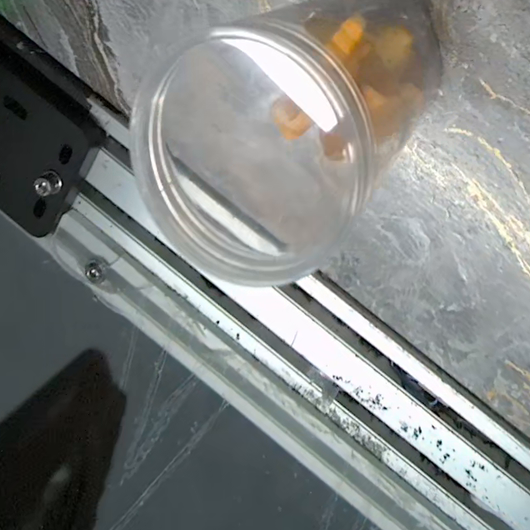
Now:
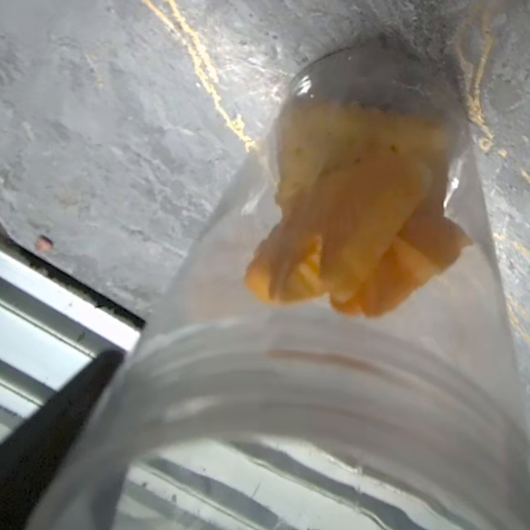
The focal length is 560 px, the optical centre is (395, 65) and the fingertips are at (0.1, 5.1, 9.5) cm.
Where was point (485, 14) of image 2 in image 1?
out of view
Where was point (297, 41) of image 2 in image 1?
out of view
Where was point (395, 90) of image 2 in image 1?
[386, 14]
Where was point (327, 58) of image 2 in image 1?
out of view
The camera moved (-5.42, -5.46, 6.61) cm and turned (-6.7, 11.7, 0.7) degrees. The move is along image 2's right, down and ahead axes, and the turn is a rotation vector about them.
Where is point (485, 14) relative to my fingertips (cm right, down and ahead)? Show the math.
Same point in image 1: out of view, so can't triangulate
Depth by eye ≈ 16.7 cm
Right of the camera = (x − centre x) × depth / focal length = (485 − 395) × 16.7 / 560 = 2.7 cm
Down from the camera = (y − centre y) × depth / focal length = (14 − 65) × 16.7 / 560 = -1.5 cm
From the fingertips = (right, down, depth) − fingertips = (2.7, -1.5, 16.7) − (0.1, 5.1, 9.5) = (2.6, -6.6, 7.2) cm
Between the fingers? no
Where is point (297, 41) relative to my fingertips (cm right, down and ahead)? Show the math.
Same point in image 1: out of view, so can't triangulate
Depth by eye ≈ 16.9 cm
Right of the camera = (x − centre x) × depth / focal length = (297 − 395) × 16.9 / 560 = -3.0 cm
Down from the camera = (y − centre y) × depth / focal length = (41 − 65) × 16.9 / 560 = -0.7 cm
From the fingertips = (right, down, depth) − fingertips = (-3.0, -0.7, 16.9) − (0.1, 5.1, 9.5) = (-3.1, -5.8, 7.4) cm
Between the fingers? no
